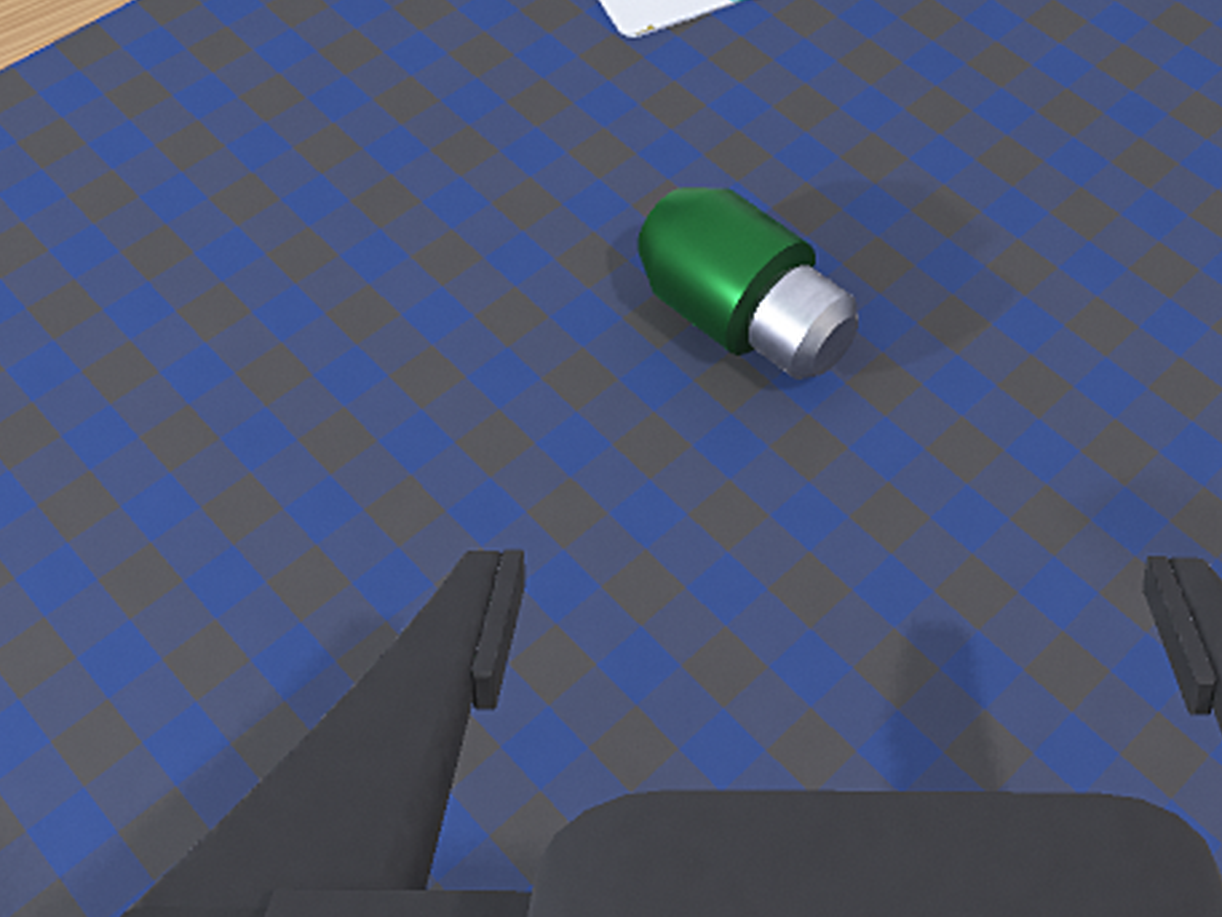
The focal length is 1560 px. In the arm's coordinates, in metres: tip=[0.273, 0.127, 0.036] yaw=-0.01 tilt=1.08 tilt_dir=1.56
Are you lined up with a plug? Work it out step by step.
Plug: pixel (744, 279)
Going straight down, the gripper lands at: (818, 725)
Error right in the picture ≈ -0.012 m
Error up in the picture ≈ 0.065 m
Picture right, in the arm's axes = (cos(yaw), sin(yaw)) = (cos(-0.01), sin(-0.01)) = (1.000, -0.010)
Picture up, in the arm's axes = (-sin(yaw), cos(yaw)) = (0.010, 1.000)
Move = error right · picture right + error up · picture up = -0.012 · (1.000, -0.010) + 0.065 · (0.010, 1.000) = (-0.011, 0.065) m
Target = tip + move = (0.273, 0.127) + (-0.011, 0.065) = (0.262, 0.192) m
Distance to move = √((-0.011)² + 0.065²) = 0.066 m
Lined up (within 0.02 m)? 0.066 ≥ 0.02, so no
